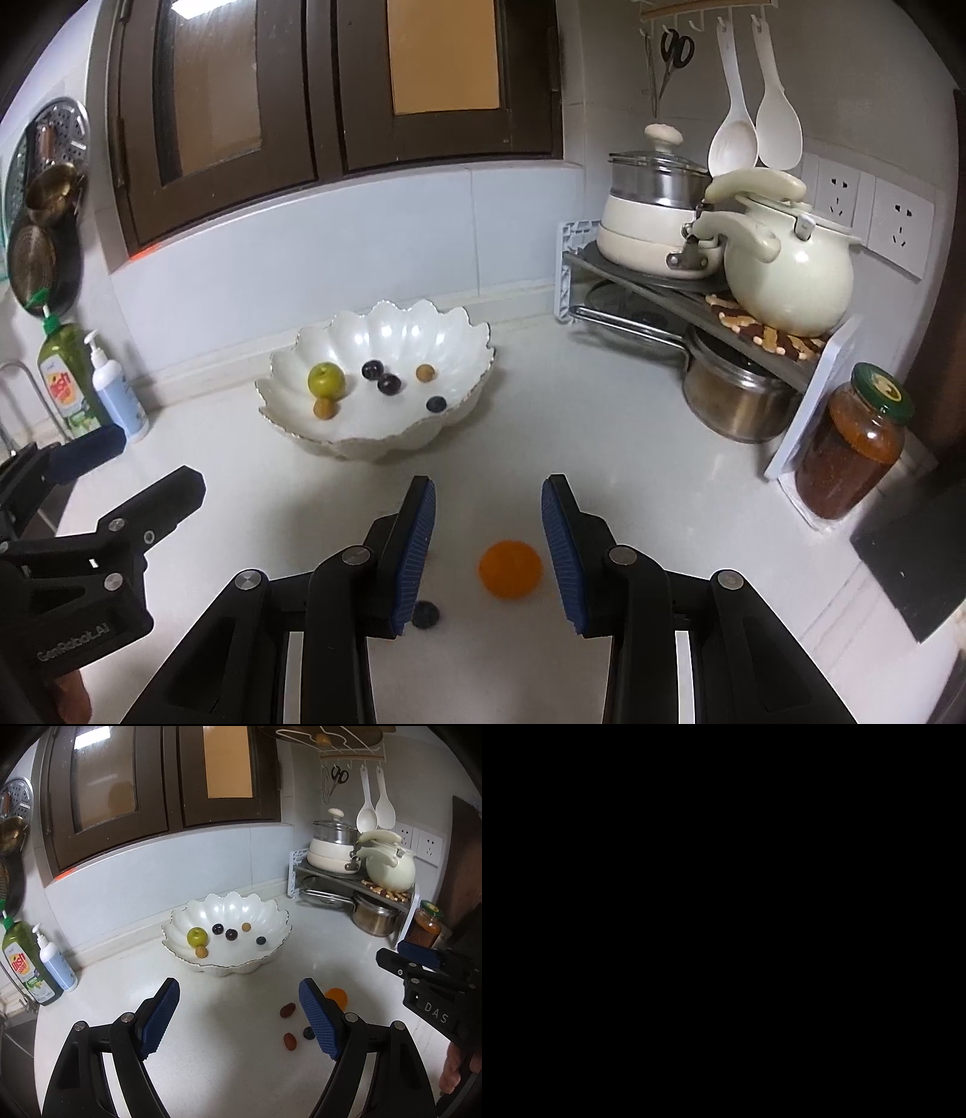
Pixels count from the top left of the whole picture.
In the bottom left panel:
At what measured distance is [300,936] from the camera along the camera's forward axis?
45.3 centimetres

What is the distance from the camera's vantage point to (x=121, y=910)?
407 mm

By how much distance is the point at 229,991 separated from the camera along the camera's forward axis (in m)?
0.333

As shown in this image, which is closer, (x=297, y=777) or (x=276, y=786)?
(x=297, y=777)

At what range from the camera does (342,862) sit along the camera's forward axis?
429mm

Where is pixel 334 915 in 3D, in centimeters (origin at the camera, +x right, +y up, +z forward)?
(30.3, 5.0, 53.4)

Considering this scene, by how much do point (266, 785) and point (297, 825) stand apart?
0.183m

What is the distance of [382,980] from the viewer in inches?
12.03

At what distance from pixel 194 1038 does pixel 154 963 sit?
8.54 inches

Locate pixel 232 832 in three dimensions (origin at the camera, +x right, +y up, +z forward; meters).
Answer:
(-0.017, 0.274, 0.464)

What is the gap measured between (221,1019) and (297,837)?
0.619 meters

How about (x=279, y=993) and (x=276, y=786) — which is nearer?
(x=279, y=993)

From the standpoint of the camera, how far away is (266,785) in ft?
1.605

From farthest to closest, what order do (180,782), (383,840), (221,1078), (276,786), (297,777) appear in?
(276,786) > (297,777) > (180,782) > (383,840) > (221,1078)

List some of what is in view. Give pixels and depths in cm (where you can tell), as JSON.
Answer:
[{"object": "white scalloped bowl", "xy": [229, 899], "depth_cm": 51.6}, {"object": "green apple", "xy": [198, 937], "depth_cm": 39.9}, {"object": "pump bottle", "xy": [56, 961]}]

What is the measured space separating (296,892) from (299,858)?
0.124 m

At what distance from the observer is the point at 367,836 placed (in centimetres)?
35.5

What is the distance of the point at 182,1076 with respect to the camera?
7.83 inches
